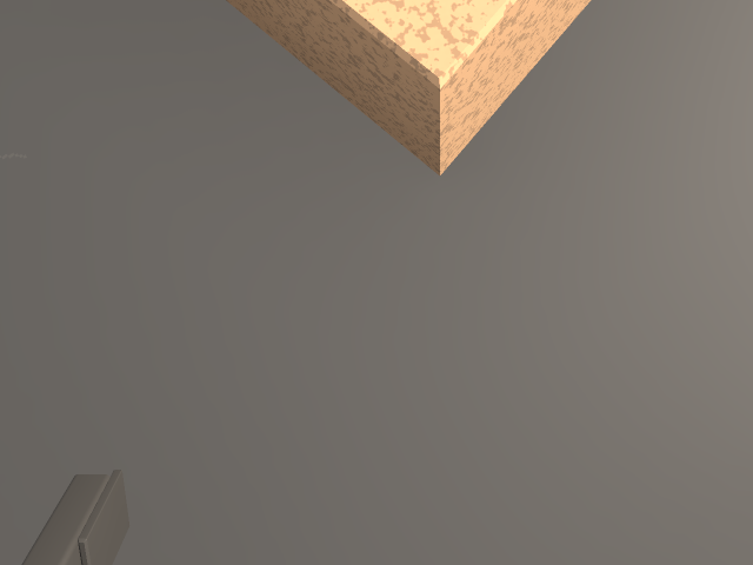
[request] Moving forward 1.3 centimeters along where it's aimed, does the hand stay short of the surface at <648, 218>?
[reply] yes
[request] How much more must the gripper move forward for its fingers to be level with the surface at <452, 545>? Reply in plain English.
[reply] The gripper's remaining advance to be level with the surface at <452, 545> is 0.8 centimeters.
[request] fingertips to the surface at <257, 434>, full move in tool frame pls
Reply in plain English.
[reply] In gripper coordinates, the offset from the fingertips to the surface at <257, 434> is 3.2 centimeters to the left, 0.0 centimeters up and 1.8 centimeters forward.
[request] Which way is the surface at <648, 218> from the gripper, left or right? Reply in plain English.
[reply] The side of the gripper that the surface at <648, 218> is on is the right.
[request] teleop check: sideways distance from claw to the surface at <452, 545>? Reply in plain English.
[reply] Centering the tool tip on the surface at <452, 545> calls for a sideways translation of 0.2 centimeters to the right.
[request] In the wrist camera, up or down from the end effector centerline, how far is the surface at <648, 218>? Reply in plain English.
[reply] In the tool frame, the up-or-down offset from the tool line to the surface at <648, 218> is 3.6 centimeters up.
